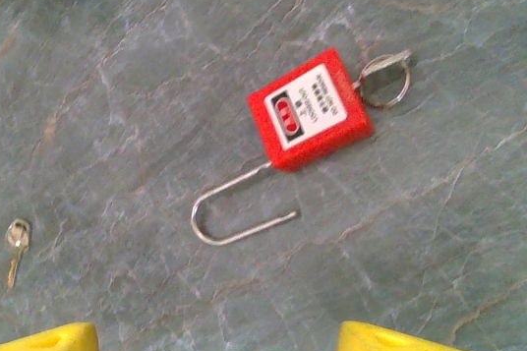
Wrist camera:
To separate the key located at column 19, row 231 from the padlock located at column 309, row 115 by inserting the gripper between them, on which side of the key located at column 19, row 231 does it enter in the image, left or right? Right.
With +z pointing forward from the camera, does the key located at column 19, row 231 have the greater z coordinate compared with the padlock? Yes.
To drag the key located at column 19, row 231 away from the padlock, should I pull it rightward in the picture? No.
